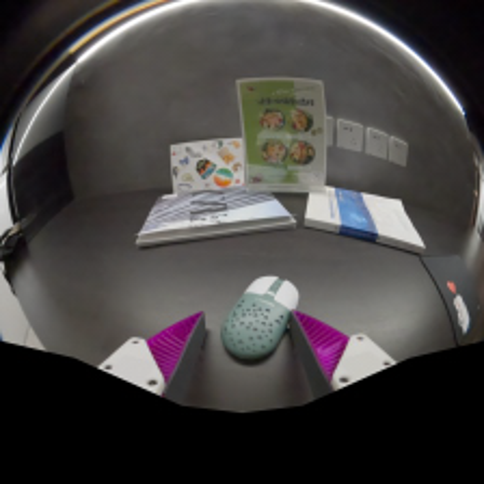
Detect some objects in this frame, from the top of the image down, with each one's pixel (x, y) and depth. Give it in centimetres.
green menu sign: [284, 119], 37.5 cm
white wall socket: [348, 135], 41.8 cm
white wall socket: [377, 143], 40.7 cm
white card with stickers: [199, 165], 49.5 cm
white book with blue band: [366, 217], 34.5 cm
gray and white book: [186, 217], 37.4 cm
green computer mouse: [258, 323], 15.2 cm

